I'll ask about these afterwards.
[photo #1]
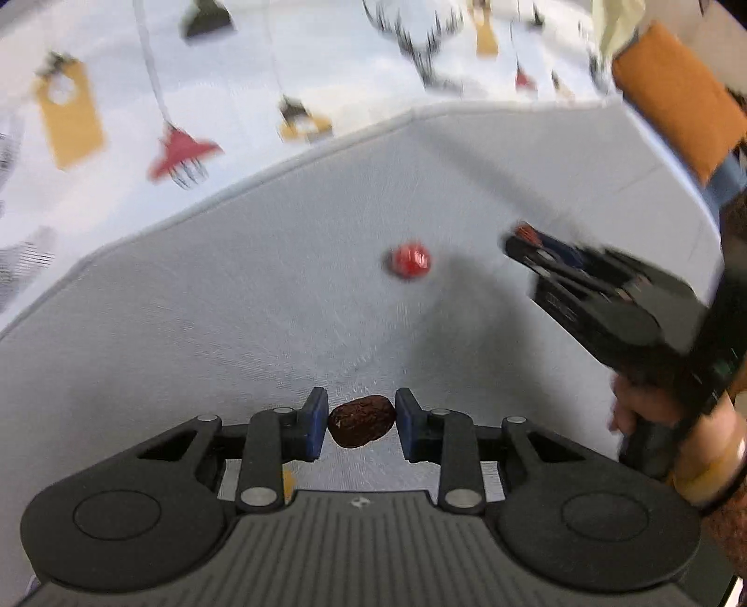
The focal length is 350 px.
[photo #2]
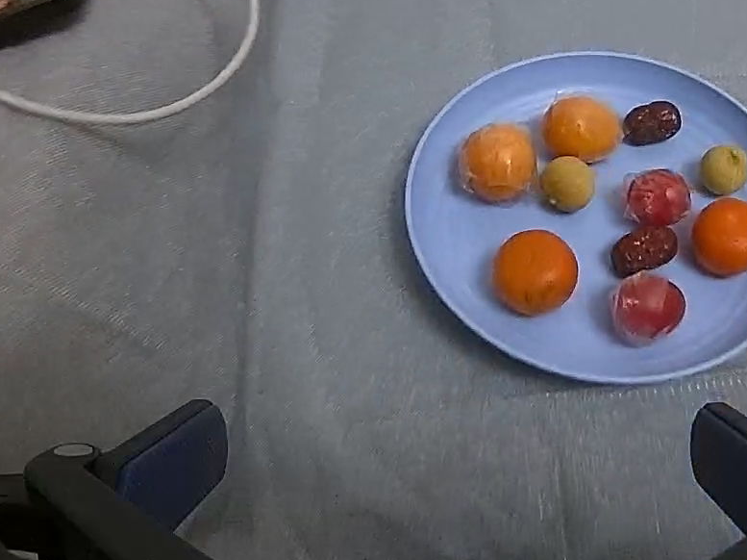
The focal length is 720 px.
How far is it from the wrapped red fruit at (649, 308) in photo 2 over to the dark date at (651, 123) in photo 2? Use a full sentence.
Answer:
The distance of the wrapped red fruit at (649, 308) in photo 2 from the dark date at (651, 123) in photo 2 is about 11.7cm.
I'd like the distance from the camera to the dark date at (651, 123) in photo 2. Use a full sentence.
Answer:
By my estimate, the dark date at (651, 123) in photo 2 is 37.4cm from the camera.
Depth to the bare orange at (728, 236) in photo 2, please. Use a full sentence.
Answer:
The depth of the bare orange at (728, 236) in photo 2 is 32.3cm.
